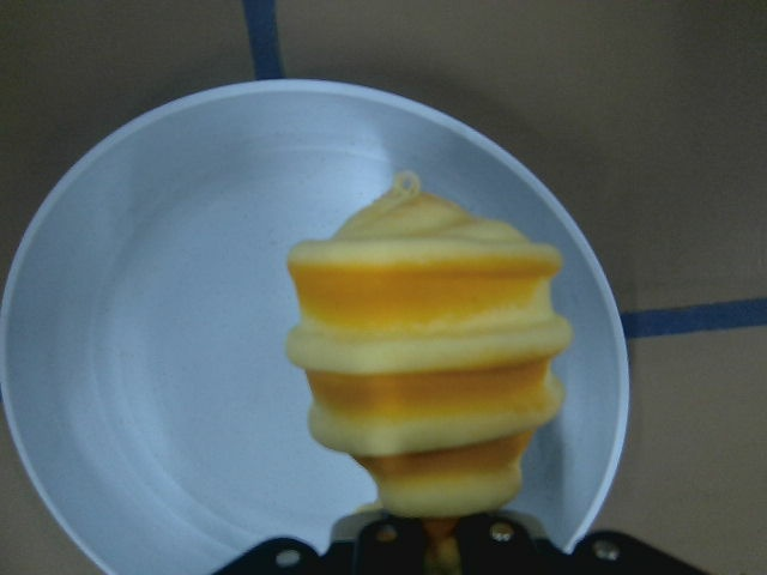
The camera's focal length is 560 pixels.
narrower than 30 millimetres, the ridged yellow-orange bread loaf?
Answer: no
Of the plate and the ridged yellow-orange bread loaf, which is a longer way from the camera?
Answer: the plate
